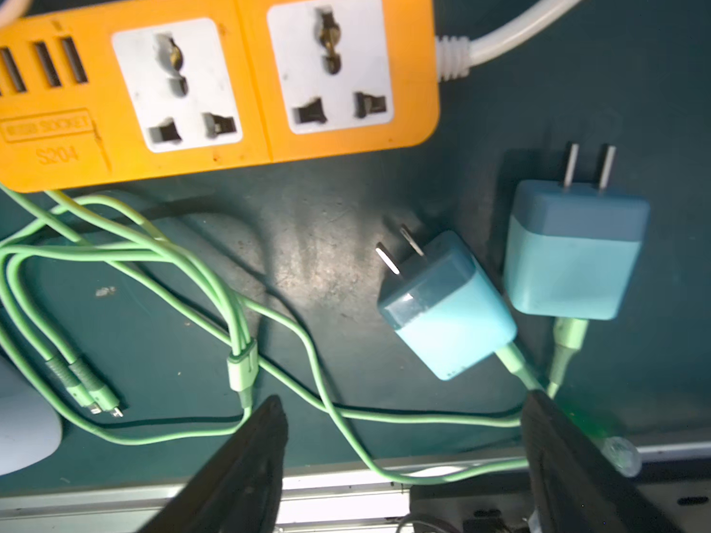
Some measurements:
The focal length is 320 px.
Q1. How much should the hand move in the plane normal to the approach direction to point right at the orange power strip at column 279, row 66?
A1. left 1.5 inches and up 3.4 inches

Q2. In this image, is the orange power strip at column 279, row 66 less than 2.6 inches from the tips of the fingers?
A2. no

